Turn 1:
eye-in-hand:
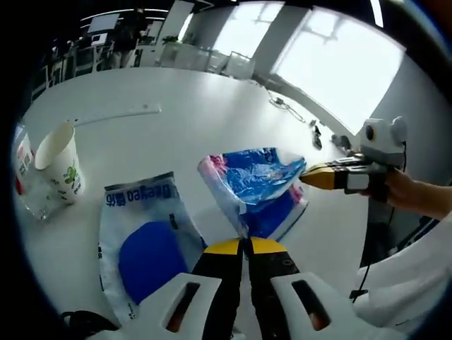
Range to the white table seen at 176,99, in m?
0.376
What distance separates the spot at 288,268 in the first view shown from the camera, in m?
0.064
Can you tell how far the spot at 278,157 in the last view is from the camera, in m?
0.194
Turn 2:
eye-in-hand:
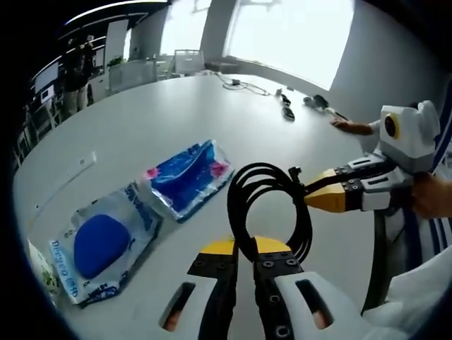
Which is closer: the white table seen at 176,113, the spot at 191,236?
spot at 191,236
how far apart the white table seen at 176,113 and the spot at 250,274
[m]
0.437
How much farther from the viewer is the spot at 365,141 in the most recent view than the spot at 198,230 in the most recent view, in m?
0.592
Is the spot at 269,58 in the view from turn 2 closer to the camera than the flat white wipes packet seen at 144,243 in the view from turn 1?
No
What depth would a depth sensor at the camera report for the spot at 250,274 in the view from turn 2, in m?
0.151
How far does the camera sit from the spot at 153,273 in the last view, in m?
0.124
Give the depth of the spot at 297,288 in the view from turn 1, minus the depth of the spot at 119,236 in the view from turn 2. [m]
-0.078
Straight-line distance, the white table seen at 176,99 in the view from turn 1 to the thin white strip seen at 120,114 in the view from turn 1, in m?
0.183
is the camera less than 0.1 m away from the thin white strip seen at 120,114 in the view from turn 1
No
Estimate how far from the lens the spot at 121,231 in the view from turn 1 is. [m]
0.116
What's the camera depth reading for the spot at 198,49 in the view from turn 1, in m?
1.303
